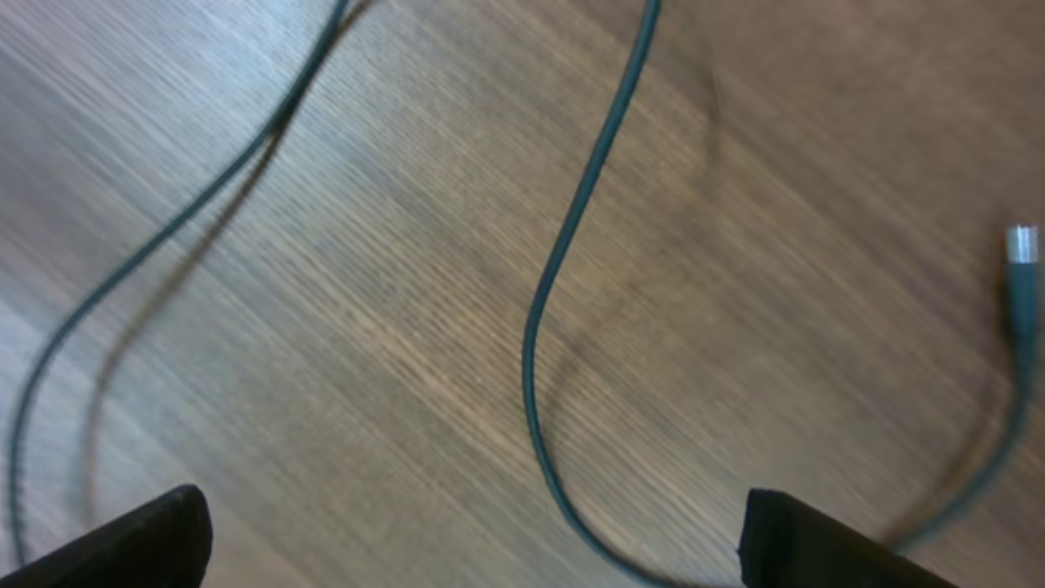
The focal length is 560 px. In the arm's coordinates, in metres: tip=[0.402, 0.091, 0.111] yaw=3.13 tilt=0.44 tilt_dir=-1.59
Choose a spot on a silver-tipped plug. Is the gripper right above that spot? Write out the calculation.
Silver-tipped plug: at (1023, 233)
Spot straight below the gripper: (486, 406)
Error right in the image ≈ 0.199 m
Error up in the image ≈ 0.066 m
Image right, in the arm's axes = (cos(yaw), sin(yaw)) = (cos(3.13), sin(3.13)) = (-1.000, 0.012)
Image up, in the arm's axes = (-sin(yaw), cos(yaw)) = (-0.012, -1.000)
Move = error right × image right + error up × image up = 0.199 × (-1.000, 0.012) + 0.066 × (-0.012, -1.000) = (-0.200, -0.064) m
Target = tip + move = (0.402, 0.091) + (-0.200, -0.064) = (0.202, 0.027) m
Length of the move = √((-0.200)² + (-0.064)²) = 0.210 m
Lined up (within 0.02 m)? 0.210 ≥ 0.02, so no
